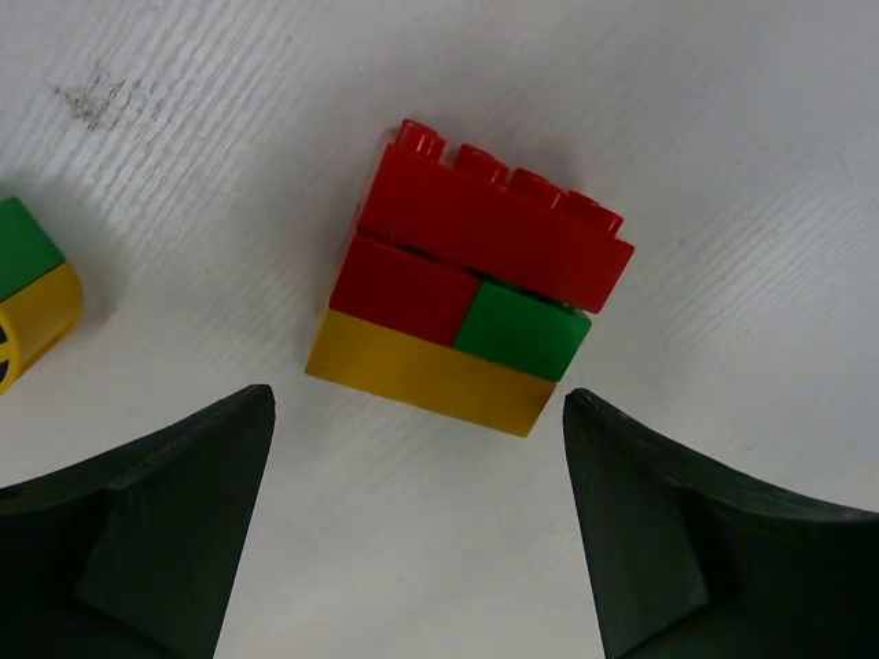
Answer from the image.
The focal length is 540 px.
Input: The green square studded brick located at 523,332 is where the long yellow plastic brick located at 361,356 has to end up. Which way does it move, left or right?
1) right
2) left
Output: 1
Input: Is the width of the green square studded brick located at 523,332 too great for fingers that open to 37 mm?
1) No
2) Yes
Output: 1
